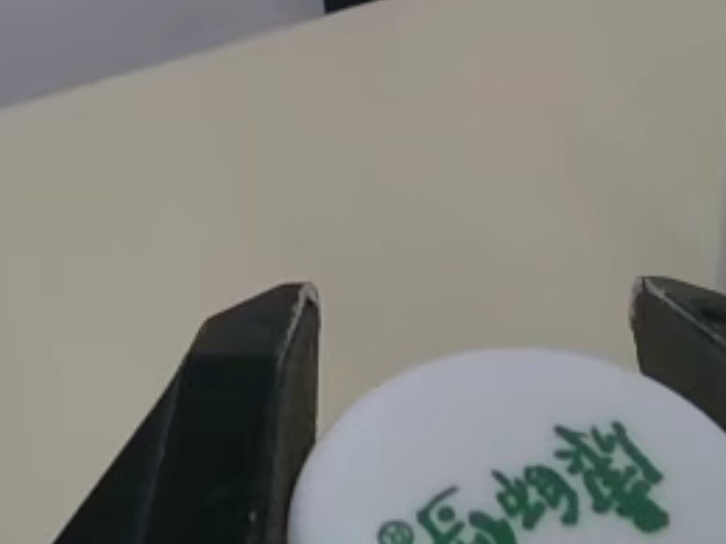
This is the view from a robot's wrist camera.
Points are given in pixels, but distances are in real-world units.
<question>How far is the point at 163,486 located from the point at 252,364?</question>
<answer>approx. 1.4 centimeters</answer>
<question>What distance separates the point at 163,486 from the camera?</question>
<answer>approx. 6.8 centimeters</answer>
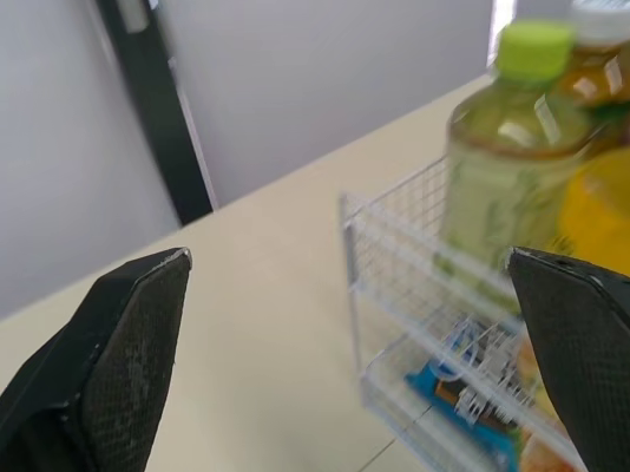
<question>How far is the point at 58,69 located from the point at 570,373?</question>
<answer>approx. 65.6 centimeters</answer>
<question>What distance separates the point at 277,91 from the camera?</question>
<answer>approx. 78.2 centimeters</answer>
